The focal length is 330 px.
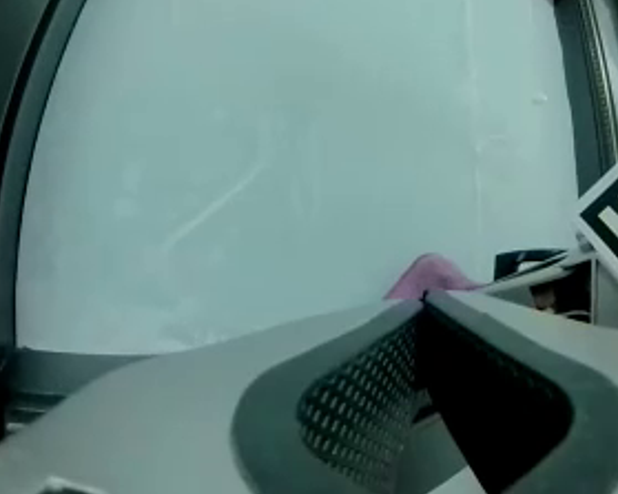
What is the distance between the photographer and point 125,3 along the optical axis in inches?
7.04

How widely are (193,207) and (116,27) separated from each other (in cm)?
12.3

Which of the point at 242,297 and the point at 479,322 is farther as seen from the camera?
the point at 242,297

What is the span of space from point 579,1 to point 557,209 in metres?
0.531

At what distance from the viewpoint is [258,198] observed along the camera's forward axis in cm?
23.8

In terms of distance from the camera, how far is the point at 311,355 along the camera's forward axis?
0.086 m

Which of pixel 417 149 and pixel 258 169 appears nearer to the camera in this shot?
pixel 258 169

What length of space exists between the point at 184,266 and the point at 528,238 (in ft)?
1.445

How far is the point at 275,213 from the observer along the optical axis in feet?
0.805

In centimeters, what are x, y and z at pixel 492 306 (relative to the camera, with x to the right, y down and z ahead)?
(5.5, 2.1, 9.6)

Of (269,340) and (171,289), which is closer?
(269,340)

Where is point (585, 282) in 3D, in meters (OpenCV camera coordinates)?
(0.170, 0.035, 0.171)

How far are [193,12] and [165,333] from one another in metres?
0.207

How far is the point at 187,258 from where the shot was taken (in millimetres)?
220

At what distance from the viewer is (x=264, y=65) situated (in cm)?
22.9

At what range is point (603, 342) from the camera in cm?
6.6

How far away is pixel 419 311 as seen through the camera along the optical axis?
0.344ft

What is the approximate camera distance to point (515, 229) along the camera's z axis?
15.91 inches

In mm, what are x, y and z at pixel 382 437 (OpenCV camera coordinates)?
(19, 59, 100)

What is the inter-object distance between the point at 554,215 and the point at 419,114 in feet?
1.174

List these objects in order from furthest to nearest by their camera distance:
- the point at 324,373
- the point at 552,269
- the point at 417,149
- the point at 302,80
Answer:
the point at 417,149 → the point at 302,80 → the point at 552,269 → the point at 324,373

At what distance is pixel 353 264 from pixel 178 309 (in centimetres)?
13.3

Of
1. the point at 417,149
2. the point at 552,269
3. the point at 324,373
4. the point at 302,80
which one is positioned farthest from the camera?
the point at 417,149
